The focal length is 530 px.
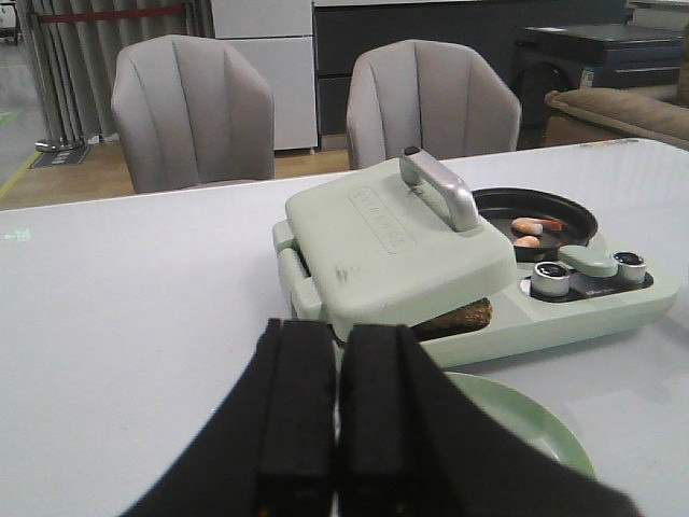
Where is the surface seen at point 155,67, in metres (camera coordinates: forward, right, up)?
(1.628, -0.581, 0.512)

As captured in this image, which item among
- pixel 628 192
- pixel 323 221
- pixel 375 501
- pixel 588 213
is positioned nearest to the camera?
pixel 375 501

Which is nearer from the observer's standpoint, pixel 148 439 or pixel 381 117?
pixel 148 439

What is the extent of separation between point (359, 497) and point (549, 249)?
0.51 m

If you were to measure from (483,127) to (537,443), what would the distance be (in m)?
1.16

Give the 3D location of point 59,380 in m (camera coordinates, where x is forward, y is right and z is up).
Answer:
(0.494, -0.265, -0.136)

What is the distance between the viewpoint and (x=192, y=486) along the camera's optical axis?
6.4 cm

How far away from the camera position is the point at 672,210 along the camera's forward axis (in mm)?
800

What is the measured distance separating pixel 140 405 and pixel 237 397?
0.43 meters

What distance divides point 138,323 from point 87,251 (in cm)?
21.5

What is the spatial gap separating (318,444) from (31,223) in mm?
876

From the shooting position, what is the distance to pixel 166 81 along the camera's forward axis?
5.425ft

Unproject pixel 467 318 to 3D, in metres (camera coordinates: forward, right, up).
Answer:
(0.446, 0.103, -0.071)

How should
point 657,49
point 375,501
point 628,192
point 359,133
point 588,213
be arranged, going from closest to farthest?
point 375,501 → point 588,213 → point 628,192 → point 359,133 → point 657,49

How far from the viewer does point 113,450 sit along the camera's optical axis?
419 millimetres

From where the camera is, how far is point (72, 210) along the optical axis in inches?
33.78

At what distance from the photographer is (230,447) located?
0.236ft

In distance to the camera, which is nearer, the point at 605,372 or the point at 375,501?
the point at 375,501

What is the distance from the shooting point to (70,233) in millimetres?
783

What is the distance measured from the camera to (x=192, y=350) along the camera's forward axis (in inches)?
20.83

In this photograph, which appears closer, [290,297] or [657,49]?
[290,297]

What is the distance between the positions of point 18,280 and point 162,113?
1.09 metres

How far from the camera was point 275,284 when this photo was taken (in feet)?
2.09
